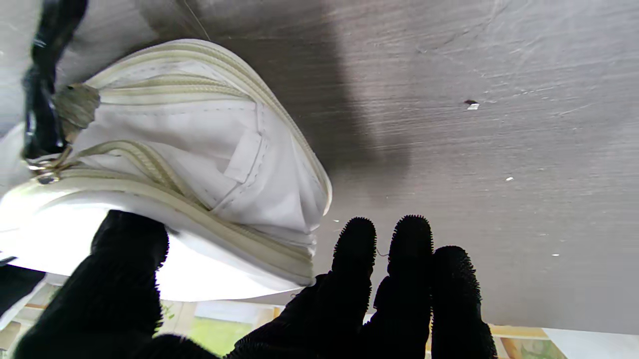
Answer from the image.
| the point at (x=220, y=28) z-depth | 4.1 in. |
| proximity winner the point at (x=493, y=318) vs the point at (x=606, y=42) | The point at (x=606, y=42). |
| measured depth of the point at (x=192, y=113) | 3.9 in. |
| the point at (x=585, y=127) z distance from camera | 4.6 in. |
| 3D distance between the point at (x=501, y=265) and the point at (x=192, y=113) | 11.4 in. |
| depth offset the point at (x=501, y=265) relative to the point at (x=476, y=192) | 3.4 in. |
| the point at (x=220, y=28) ↔ the point at (x=493, y=318) distance | 21.4 in. |
